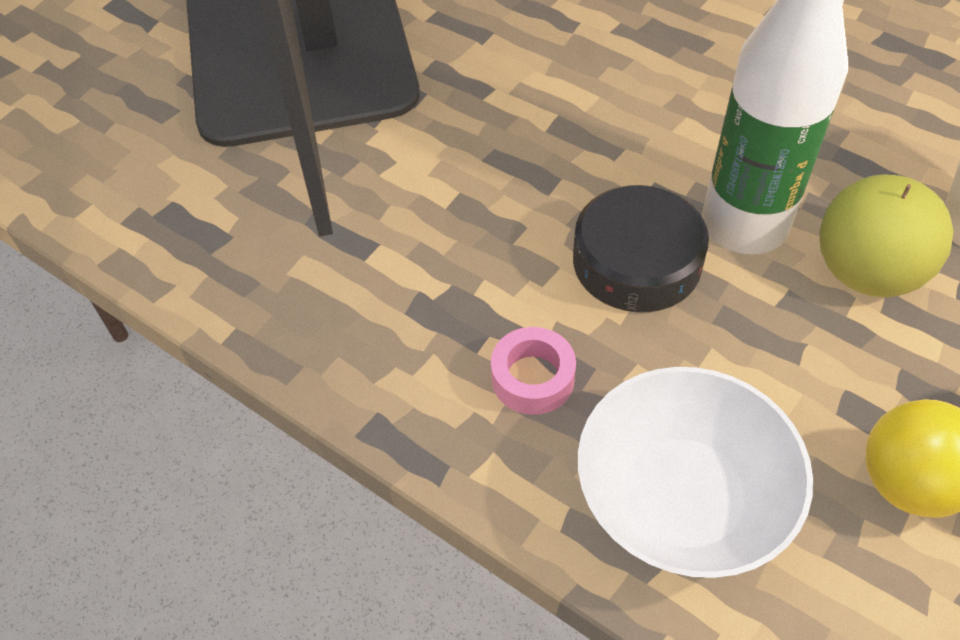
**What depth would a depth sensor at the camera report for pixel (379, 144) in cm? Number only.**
71.4

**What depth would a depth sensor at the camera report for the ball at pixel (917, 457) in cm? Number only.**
49.5

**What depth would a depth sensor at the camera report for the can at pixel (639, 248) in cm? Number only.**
60.5

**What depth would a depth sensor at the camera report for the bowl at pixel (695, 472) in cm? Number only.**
55.0

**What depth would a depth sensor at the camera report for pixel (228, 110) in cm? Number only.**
72.5

